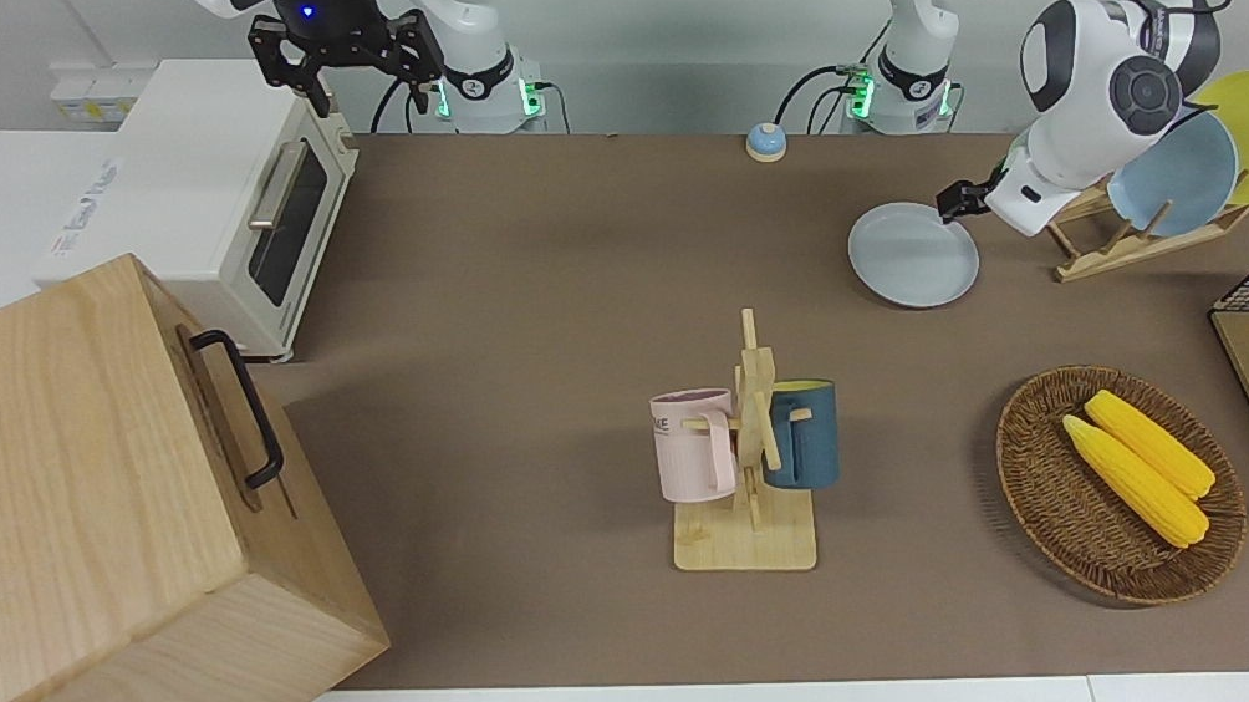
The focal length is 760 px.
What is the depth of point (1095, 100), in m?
0.689
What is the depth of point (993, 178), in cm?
89.0
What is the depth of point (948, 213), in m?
0.941
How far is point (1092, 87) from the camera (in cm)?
69.2
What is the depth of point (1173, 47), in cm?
73.2
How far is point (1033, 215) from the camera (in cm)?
80.3
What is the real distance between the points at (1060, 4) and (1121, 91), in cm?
12.8
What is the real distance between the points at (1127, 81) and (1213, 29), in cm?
14.4
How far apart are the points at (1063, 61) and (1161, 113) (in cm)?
10.2
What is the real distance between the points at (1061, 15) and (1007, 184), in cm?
17.2
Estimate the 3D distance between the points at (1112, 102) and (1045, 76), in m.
0.085
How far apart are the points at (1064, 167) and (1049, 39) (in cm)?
12.6
